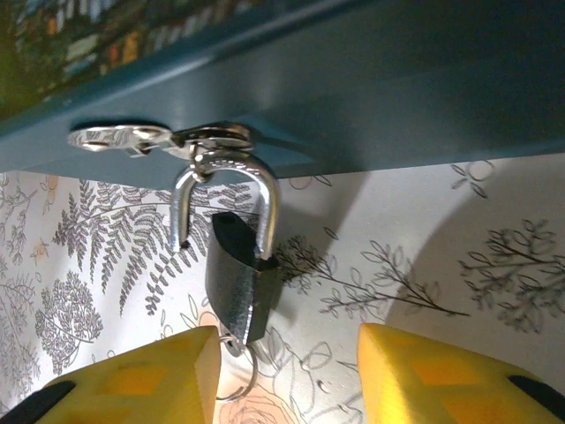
**Question:** Would you say the spot at pixel (109, 201) sits under 4 inches away from the camera?
(1) Yes
(2) No
**Answer:** (2)

**Question:** What depth does the camera see the spot at pixel (549, 329) at?
(1) 5.7 inches
(2) 11.1 inches
(3) 3.0 inches
(4) 21.5 inches
**Answer:** (3)

**Question:** What's the camera's distance to the spot at pixel (195, 160)?
(1) 0.7 inches
(2) 3.0 inches
(3) 1.5 inches
**Answer:** (2)

